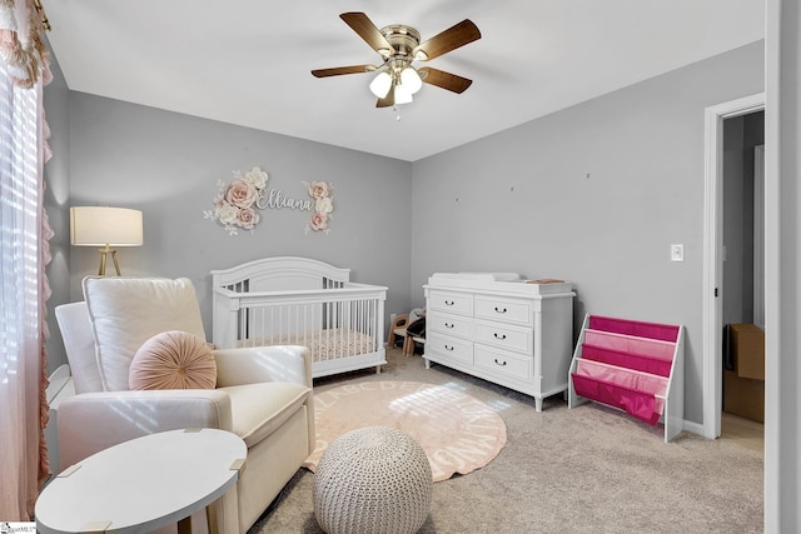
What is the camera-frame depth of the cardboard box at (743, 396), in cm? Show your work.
Edges: (724, 370), (763, 423)
Physical size across the line of sight ≈ 44.6 cm
Apparent size = √((763 − 724)² + (423 − 370)²) = 66 px
Focal length ≈ 380 px
Depth = focal length × physical size / apparent size = 380 × 44.6 / 66 = 256.8 cm
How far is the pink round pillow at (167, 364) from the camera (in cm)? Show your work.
Edges: (129, 368), (217, 368)
Physical size across the line of sight ≈ 37.4 cm
Apparent size = 217 − 129 = 88 px
Depth = focal length × physical size / apparent size = 380 × 37.4 / 88 = 161.5 cm
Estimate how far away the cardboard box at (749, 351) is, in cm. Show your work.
Edges: (747, 323), (747, 378)
Physical size across the line of sight ≈ 37.0 cm
Apparent size = 378 − 323 = 55 px
Depth = focal length × physical size / apparent size = 380 × 37.0 / 55 = 255.6 cm
